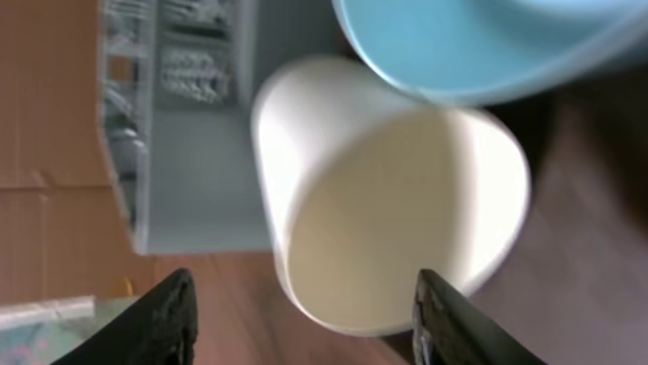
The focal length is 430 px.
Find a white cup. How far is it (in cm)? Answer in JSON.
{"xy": [349, 204], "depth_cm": 11.4}
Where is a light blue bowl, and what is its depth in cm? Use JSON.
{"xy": [461, 47], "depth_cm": 12.2}
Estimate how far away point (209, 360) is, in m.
0.462
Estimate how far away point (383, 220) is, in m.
0.119
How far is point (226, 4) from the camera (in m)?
0.190
